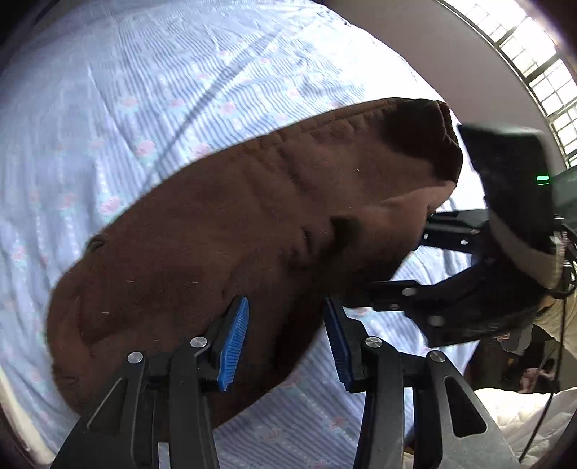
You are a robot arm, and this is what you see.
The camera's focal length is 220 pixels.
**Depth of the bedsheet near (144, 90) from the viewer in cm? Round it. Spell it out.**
nineteen centimetres

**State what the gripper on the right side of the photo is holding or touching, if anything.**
It is holding an end of the brown cloth.

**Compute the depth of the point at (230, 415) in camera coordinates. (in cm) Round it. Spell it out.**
fifteen centimetres

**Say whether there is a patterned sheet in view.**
Yes, there is.

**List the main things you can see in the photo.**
A brown cloth, a light blue striped sheet with a floral pattern, black grippers, part of a window and some of a person are in view.

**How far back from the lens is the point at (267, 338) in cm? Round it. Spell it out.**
sixteen centimetres

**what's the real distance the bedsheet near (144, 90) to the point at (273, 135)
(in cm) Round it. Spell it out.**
nineteen centimetres

